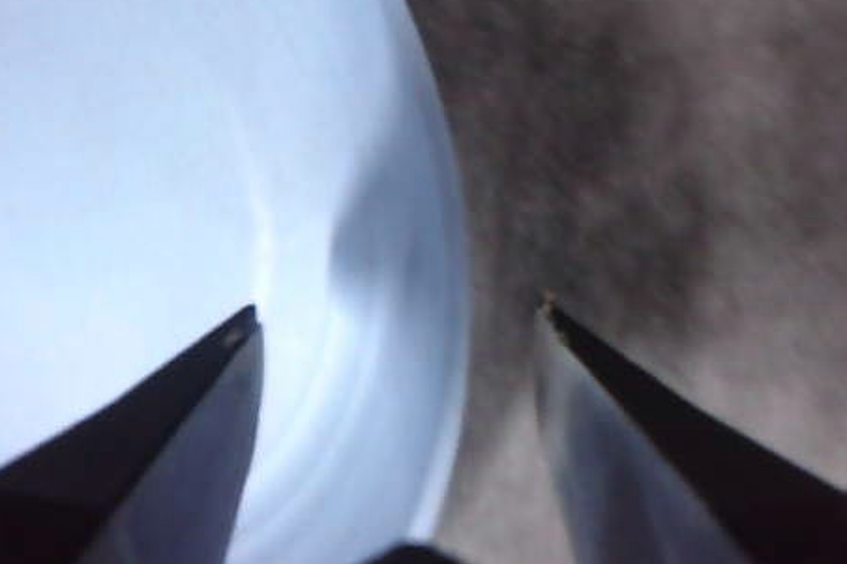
Q: in the gripper frame, how should the end effector translate to align with the plate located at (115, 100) in mm?
left: 50, up: 29
Question for the scene: gripper goes 90 mm ahead in its facing direction — is the plate still beyond it?
no
